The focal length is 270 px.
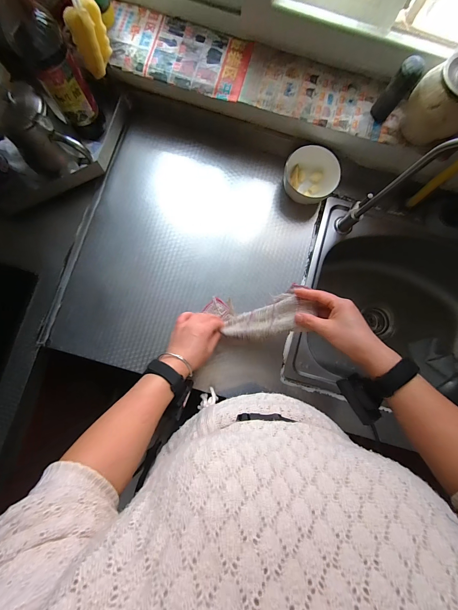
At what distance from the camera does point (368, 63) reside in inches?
19.99

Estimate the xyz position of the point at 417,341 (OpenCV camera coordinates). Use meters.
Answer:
(0.548, 0.106, 0.794)

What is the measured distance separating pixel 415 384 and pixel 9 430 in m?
0.702

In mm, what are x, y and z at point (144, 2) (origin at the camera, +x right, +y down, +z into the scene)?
(-157, -567, 509)

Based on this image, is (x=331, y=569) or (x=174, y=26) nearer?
(x=331, y=569)

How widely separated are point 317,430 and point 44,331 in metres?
0.530

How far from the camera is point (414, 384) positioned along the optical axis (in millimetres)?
350

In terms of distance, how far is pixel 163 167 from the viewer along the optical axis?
59.7 centimetres

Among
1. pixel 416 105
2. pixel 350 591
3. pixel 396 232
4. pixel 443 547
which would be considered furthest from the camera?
pixel 396 232

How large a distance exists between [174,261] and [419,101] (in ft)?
1.662

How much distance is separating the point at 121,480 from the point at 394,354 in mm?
385

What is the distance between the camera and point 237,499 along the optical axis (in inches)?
7.75

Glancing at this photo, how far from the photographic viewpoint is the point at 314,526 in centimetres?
18.9

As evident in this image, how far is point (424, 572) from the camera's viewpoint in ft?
0.550

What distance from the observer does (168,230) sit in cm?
58.1

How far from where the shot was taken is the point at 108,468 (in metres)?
0.314

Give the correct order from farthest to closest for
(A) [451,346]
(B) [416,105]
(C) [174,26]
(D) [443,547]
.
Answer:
(A) [451,346], (C) [174,26], (B) [416,105], (D) [443,547]

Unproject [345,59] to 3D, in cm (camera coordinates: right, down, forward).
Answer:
(21.6, -45.6, 50.7)

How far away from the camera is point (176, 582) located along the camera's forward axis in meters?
0.154

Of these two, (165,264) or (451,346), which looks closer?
(165,264)

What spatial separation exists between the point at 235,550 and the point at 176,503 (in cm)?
5.1

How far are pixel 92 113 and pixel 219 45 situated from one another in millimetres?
272

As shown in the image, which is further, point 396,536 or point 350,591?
point 396,536
